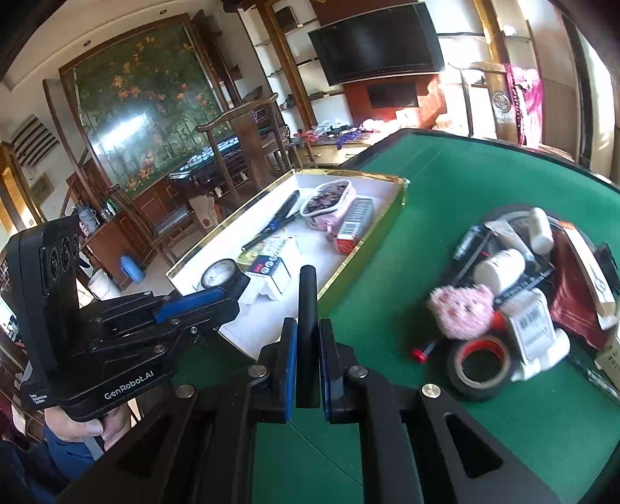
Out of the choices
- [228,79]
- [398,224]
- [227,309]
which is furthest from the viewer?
[228,79]

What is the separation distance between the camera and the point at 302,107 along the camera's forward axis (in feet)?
7.94

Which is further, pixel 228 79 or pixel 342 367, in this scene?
pixel 228 79

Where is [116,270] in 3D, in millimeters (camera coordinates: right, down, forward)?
(-2167, 76, 2079)

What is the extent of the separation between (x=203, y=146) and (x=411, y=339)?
10.619 ft

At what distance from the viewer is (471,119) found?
0.73m

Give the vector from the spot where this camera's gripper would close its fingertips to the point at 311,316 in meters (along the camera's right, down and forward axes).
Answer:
(0.001, -0.008, -0.003)

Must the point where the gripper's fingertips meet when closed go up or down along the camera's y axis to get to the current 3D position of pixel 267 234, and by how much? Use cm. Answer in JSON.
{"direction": "up", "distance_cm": 7.7}

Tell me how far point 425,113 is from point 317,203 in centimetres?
213.6

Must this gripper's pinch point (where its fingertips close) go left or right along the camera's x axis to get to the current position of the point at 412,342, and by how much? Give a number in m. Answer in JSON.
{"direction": "right", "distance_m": 0.092}

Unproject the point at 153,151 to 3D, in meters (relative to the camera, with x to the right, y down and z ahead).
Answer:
(-1.836, -1.338, 2.185)

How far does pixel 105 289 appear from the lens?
1934 mm

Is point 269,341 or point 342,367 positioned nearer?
point 342,367

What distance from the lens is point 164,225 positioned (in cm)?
165.4

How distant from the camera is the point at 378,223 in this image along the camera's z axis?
0.877 feet

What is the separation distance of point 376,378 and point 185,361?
0.857 feet

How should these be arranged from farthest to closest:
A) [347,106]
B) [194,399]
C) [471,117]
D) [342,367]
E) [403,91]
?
[347,106] → [403,91] → [471,117] → [342,367] → [194,399]

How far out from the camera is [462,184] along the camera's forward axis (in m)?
0.34

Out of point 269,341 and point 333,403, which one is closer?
point 333,403

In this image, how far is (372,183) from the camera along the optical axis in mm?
357

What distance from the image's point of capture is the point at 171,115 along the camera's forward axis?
85.46 inches

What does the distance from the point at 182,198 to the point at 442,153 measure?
271.5cm

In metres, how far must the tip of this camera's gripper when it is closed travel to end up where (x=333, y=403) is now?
0.06

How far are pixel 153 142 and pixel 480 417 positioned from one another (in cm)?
322.5

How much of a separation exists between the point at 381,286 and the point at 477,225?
168mm

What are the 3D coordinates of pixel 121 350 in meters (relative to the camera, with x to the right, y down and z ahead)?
(-0.106, 0.050, 0.099)

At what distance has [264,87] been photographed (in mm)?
2511
